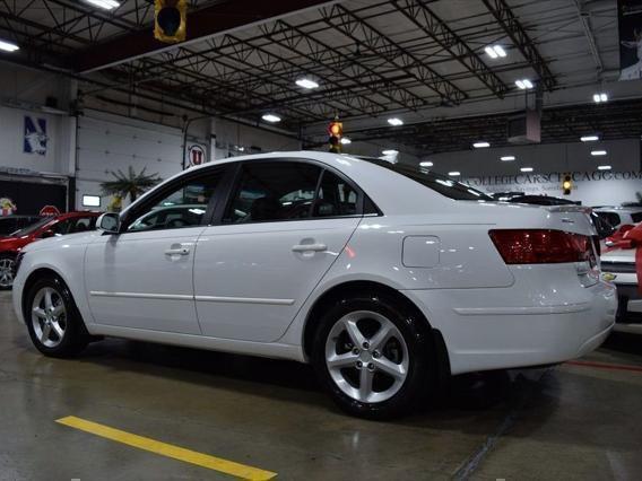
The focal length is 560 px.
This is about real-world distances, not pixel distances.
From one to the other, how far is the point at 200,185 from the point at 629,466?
290 cm

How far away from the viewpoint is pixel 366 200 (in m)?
3.06

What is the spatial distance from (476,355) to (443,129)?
92.5ft

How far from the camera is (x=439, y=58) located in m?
19.0

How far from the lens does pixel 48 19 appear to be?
15630 millimetres

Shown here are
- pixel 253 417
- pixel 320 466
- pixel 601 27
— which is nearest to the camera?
pixel 320 466

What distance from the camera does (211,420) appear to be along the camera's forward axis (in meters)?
2.99

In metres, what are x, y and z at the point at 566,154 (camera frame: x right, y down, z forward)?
(14.27, -5.02, 32.95)

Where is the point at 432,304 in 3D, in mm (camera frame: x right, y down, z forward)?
(542, 311, 2746)

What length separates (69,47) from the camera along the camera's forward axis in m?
17.9

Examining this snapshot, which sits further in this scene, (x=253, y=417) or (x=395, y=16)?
(x=395, y=16)

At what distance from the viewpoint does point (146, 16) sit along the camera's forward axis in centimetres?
1501

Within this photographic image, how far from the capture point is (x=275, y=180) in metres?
3.49

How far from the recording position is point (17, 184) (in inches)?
708

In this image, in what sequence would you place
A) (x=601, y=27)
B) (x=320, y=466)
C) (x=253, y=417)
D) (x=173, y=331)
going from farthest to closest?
1. (x=601, y=27)
2. (x=173, y=331)
3. (x=253, y=417)
4. (x=320, y=466)

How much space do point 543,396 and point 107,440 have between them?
2501 mm

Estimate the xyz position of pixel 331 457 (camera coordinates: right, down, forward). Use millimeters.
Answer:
(47, 964, 2485)

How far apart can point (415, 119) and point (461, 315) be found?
2488cm

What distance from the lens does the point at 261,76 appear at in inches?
824

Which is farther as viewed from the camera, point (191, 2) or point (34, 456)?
point (191, 2)

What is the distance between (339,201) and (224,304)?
3.10ft

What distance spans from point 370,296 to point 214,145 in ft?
77.6

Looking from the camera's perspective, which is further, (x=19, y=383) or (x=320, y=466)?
(x=19, y=383)
